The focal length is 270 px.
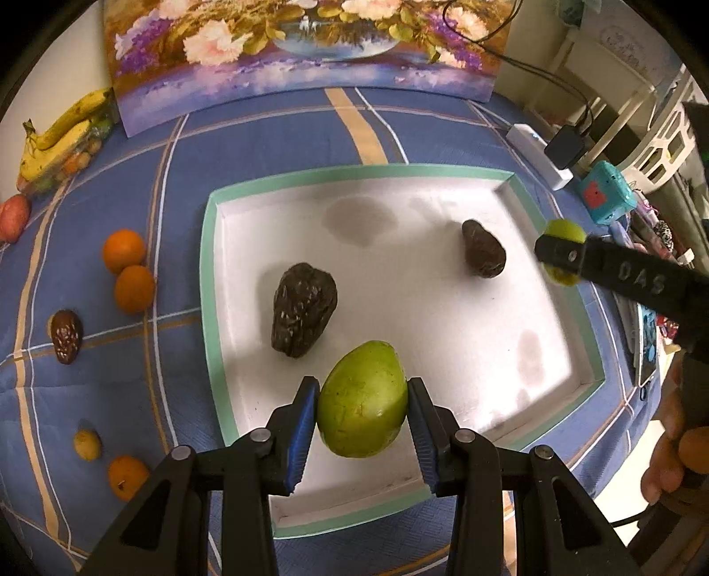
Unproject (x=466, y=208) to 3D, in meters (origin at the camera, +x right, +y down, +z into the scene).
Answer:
(0.104, -0.100, 0.233)

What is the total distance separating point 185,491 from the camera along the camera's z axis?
1.86 inches

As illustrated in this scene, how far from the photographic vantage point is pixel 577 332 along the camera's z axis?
0.197 m

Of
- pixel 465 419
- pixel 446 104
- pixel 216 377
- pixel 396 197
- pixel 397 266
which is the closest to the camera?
pixel 216 377

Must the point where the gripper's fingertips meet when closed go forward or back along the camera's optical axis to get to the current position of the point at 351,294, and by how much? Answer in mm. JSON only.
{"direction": "forward", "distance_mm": 56}

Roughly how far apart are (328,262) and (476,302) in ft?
0.387

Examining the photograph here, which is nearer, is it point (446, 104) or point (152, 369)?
point (152, 369)

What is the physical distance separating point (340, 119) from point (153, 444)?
34.9 centimetres

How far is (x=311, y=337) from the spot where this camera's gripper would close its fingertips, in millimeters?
41

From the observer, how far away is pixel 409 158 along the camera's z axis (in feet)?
0.778

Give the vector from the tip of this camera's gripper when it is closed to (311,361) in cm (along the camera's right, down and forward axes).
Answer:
(-2.9, -0.4, 3.7)

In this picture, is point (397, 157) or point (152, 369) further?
point (397, 157)

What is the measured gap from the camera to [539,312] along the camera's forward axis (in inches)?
8.21

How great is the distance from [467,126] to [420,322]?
30.7 centimetres

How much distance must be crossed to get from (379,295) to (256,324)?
0.086 m

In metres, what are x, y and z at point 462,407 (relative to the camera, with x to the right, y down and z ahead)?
(0.073, 0.067, 0.172)

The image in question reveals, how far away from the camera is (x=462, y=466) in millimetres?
65

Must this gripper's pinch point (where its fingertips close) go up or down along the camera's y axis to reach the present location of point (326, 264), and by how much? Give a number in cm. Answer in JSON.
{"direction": "up", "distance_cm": 6.8}

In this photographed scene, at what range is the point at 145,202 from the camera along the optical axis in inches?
7.30

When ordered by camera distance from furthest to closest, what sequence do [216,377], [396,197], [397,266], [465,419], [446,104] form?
[446,104], [396,197], [397,266], [465,419], [216,377]

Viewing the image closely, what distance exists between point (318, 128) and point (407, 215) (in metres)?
0.141

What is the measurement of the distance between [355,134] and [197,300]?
0.719 ft

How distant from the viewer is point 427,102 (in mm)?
301

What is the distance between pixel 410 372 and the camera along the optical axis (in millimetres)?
175

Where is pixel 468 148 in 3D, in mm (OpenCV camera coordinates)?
(134, -200, 268)

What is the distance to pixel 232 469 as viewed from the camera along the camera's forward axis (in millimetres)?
58
